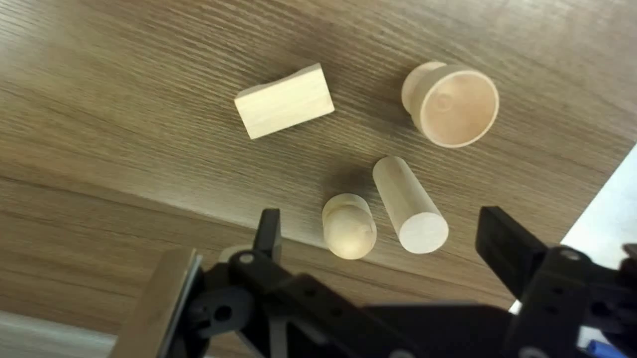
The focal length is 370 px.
Would you say the spot at (294, 312) sits under 30 mm away from the camera? Answer yes or no.
No.

Find the cup and give the pixel.
(457, 106)

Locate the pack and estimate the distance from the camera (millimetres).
Not in the image.

What distance separates the spot at (279, 132) from the spot at (212, 278)?
Approximately 188 mm.

